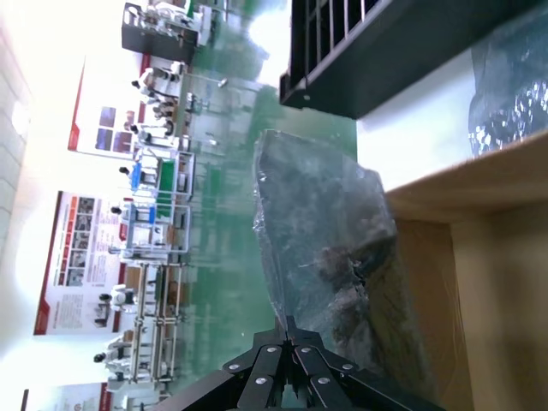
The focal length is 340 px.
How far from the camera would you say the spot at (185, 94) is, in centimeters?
448 cm.

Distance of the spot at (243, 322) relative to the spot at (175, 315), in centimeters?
290 cm.

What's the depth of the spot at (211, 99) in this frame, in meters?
5.60 m.

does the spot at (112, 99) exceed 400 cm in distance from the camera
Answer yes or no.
Yes.

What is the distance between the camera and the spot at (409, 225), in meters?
0.40 m.

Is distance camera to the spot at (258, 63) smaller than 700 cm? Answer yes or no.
Yes.

